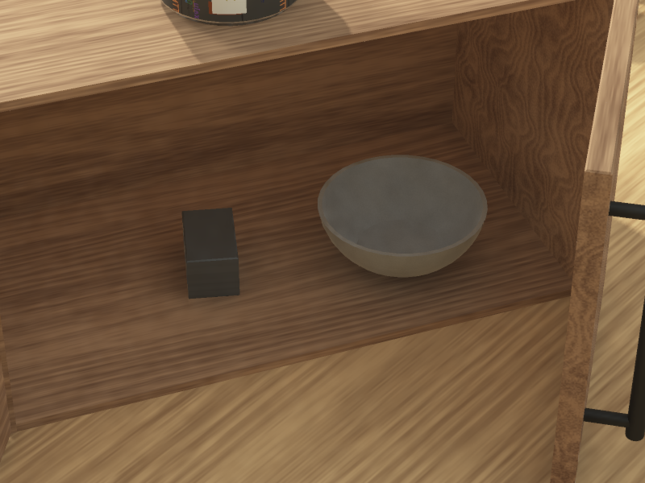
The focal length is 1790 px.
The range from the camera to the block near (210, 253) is 1155 mm.
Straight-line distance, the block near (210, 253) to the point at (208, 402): 108 mm.
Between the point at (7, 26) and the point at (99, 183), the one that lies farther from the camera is the point at (99, 183).
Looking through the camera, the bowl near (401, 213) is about 1230 mm away.
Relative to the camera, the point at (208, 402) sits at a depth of 1099 mm.
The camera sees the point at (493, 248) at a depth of 1211 mm.
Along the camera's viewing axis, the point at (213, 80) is 1233 mm out.
